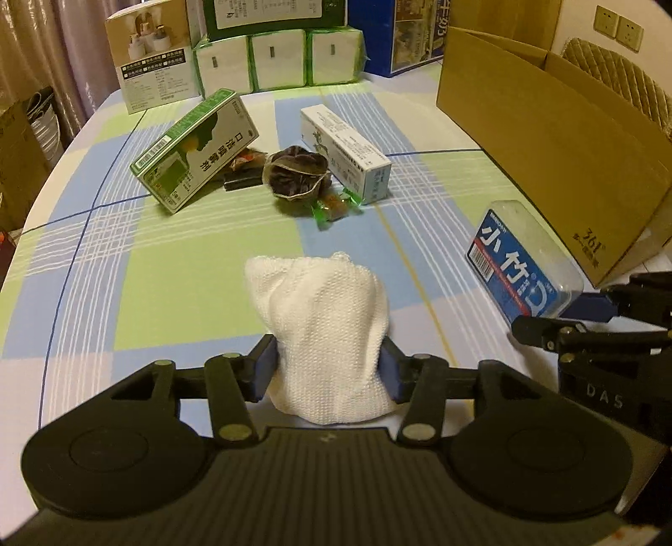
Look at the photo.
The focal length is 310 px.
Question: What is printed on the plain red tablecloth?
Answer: The tablecloth isn't plain red; it's a blue, green and white plaid.

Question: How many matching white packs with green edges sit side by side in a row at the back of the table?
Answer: There are three of them.

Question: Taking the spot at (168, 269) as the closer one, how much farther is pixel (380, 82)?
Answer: Pixel (380, 82) sits 232 mm further back.

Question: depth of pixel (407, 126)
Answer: It's 356 mm away.

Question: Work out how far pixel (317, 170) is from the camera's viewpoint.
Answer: Somewhere near 238 mm.

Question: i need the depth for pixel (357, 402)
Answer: Pixel (357, 402) sits about 131 mm away.

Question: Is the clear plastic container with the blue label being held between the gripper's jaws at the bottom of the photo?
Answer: No, it is standing off to the right on the table.

